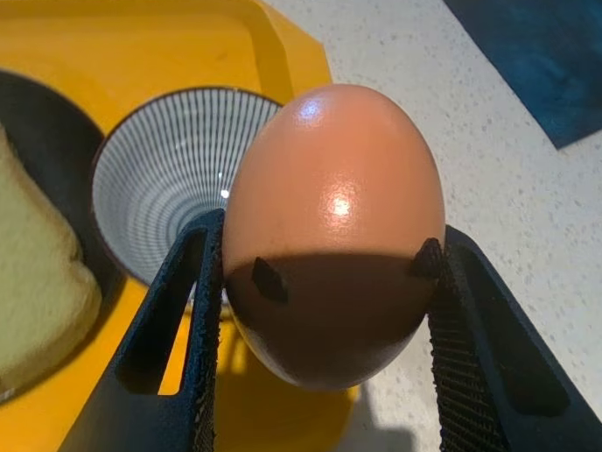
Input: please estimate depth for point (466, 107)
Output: 397 millimeters
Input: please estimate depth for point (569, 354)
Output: 325 millimeters
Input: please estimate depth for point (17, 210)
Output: 280 millimeters
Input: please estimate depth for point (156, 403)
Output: 78 millimeters
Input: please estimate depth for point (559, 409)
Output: 81 millimeters
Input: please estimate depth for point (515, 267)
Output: 346 millimeters
